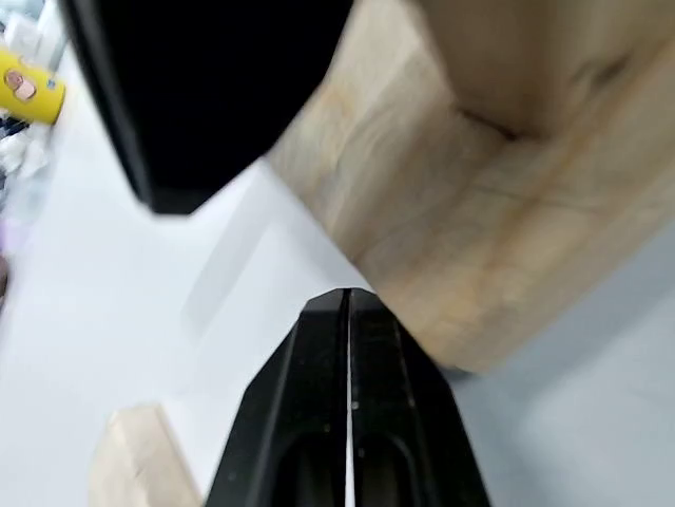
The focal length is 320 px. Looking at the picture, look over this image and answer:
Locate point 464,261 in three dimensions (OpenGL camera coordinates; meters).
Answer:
(0.028, 0.004, -0.073)

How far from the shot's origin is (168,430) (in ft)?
0.486

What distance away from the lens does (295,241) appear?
0.127 metres

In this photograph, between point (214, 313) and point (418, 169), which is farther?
point (214, 313)

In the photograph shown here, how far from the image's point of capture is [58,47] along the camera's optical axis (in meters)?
0.492

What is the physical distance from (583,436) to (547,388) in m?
0.011

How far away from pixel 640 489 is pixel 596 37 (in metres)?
0.081

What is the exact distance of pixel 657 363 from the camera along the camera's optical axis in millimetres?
61

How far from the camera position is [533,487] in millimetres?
69

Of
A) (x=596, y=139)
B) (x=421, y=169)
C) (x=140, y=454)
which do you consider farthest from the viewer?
(x=140, y=454)

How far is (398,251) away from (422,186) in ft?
0.061

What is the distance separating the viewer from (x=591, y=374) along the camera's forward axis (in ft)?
0.216

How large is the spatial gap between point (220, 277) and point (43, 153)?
533 mm

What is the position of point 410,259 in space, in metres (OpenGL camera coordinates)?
(0.017, 0.005, -0.082)

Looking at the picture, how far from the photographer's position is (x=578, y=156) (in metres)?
0.064

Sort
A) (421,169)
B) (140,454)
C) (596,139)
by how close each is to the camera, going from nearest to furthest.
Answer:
(596,139)
(421,169)
(140,454)

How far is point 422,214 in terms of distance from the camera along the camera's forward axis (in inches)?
3.27

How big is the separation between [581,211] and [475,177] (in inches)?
0.91

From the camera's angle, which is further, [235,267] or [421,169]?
[235,267]

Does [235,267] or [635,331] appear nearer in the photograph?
[635,331]

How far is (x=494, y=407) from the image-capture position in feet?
0.245

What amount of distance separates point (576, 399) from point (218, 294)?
13.7 centimetres

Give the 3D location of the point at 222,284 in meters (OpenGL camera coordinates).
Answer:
(-0.058, -0.004, -0.150)
